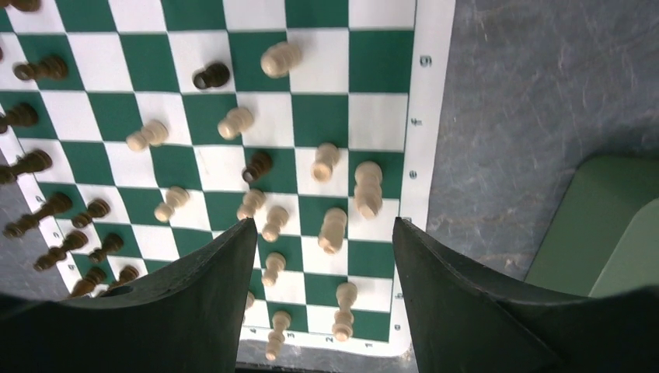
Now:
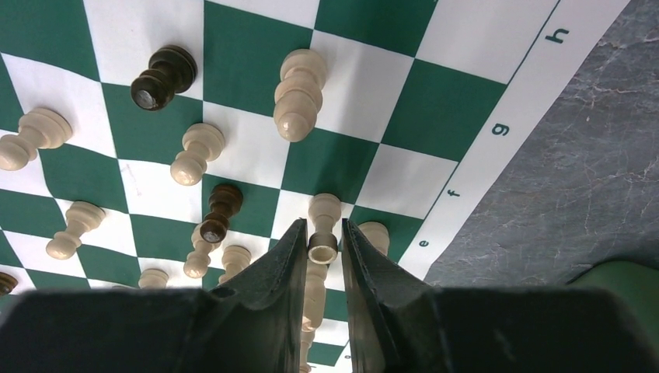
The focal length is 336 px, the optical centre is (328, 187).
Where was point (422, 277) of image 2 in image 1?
[426, 214]
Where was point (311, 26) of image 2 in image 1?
[284, 26]
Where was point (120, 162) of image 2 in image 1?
[195, 149]
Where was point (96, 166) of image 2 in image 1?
[181, 156]
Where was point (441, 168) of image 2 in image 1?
[398, 103]
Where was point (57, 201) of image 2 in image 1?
[161, 190]
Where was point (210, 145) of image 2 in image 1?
[242, 117]
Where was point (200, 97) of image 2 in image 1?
[234, 90]
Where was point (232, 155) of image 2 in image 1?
[259, 128]
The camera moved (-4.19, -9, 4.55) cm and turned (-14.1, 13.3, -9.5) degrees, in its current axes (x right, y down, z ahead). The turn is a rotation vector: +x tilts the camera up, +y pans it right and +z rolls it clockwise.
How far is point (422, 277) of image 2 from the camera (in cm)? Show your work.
Same point in image 1: (426, 214)
Lens distortion: small
Corrected for the turn = (426, 214) rotated by (14.1, -13.3, 9.5) degrees = (347, 140)
Shift in y = 140 − 277 = -137 px
Pixels from centre = 140 − 187 = -47 px
Depth = (focal length × move down − pixels from centre × move ahead) ÷ shift = (336 × (-9) − (-47) × 4.55) ÷ (-137) = (-3024 − (-213.85)) ÷ (-137) = -2810.15 ÷ (-137) = 20.5 cm
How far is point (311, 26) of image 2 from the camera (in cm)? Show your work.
Same point in image 1: (284, 26)
Lens distortion: small
Corrected for the turn = (284, 26) rotated by (14.1, -13.3, 9.5) degrees = (227, -120)
Shift in y = -120 − 26 = -146 px
Pixels from centre = -120 − 187 = -307 px
Depth = (focal length × move down − pixels from centre × move ahead) ÷ shift = (336 × (-9) − (-307) × 4.55) ÷ (-146) = (-3024 − (-1396.85)) ÷ (-146) = -1627.15 ÷ (-146) = 11.1 cm
